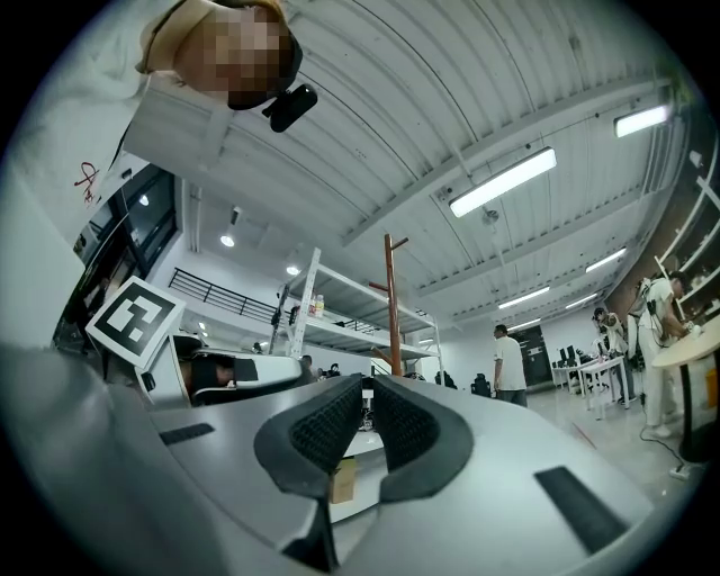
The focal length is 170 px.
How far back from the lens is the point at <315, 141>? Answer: about 1.28 m
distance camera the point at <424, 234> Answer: about 2.25 m
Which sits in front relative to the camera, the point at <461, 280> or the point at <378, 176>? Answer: the point at <378, 176>
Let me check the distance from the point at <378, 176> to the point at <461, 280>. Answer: about 2.32 m
